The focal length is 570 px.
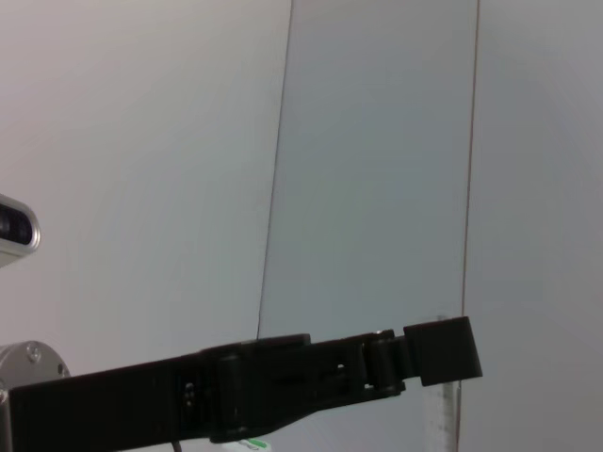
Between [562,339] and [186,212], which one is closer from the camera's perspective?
[562,339]

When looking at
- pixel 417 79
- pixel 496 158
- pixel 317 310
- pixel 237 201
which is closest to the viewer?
pixel 496 158

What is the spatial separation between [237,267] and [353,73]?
33.0 centimetres

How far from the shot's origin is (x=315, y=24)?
2.832 ft

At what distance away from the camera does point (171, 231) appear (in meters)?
0.81

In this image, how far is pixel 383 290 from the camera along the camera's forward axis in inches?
25.63

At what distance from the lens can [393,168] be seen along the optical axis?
669 mm

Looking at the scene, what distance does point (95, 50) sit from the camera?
0.76 m

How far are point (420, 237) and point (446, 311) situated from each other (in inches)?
3.41

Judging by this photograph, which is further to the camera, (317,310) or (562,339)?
(317,310)

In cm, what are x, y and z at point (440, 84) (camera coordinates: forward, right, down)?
(62.5, 14.4, -15.6)

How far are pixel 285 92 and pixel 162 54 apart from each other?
0.20 metres

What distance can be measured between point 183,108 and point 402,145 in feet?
1.11

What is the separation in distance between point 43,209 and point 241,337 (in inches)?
12.98

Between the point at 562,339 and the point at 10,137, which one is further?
the point at 10,137

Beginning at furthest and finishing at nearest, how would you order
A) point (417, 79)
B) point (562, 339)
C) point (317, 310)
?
point (317, 310) → point (417, 79) → point (562, 339)

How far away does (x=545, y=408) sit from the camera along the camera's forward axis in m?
0.47

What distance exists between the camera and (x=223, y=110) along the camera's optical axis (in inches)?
33.78

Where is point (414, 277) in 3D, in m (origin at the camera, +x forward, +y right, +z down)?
(0.613, 0.114, 0.054)

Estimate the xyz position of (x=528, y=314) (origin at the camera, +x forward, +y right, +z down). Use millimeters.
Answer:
(493, 189, 75)

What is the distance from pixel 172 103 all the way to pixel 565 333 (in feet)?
1.95

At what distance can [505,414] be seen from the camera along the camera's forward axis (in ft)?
1.63

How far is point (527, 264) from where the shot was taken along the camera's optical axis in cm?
50.2
